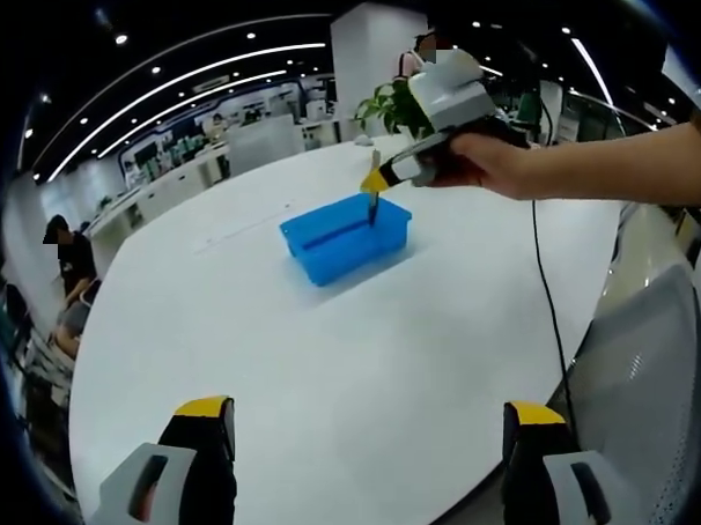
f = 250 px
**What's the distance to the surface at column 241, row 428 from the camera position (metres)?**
The camera is 0.185 metres from the surface at column 241, row 428.

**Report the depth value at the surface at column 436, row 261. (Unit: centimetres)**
Roughly 33.8 centimetres.

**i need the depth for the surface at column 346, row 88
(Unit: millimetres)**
Somewhere near 2489 millimetres.

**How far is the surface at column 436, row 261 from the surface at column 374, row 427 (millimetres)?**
~240 millimetres

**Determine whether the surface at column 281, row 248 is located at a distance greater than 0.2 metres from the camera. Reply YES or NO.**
YES.

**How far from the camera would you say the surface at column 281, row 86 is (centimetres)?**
Approximately 401.9 centimetres.

